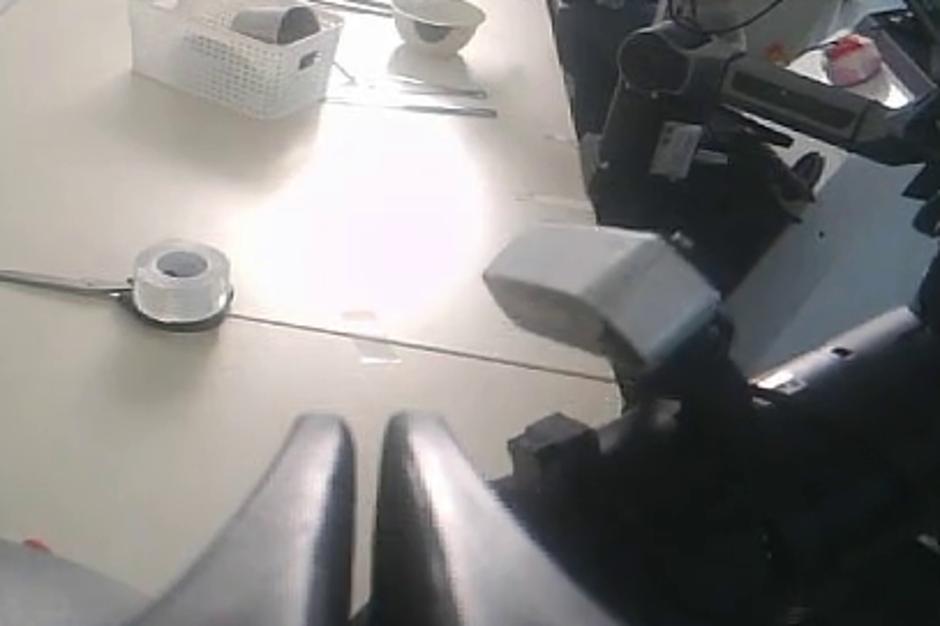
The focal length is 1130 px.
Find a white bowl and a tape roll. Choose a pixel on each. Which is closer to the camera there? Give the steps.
White bowl: pixel (437, 21), depth ≈ 130.0 cm
Tape roll: pixel (181, 280), depth ≈ 77.8 cm
Depths: 77.8 < 130.0
Answer: tape roll
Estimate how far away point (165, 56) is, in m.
1.124
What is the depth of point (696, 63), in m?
0.952
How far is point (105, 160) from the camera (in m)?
0.980
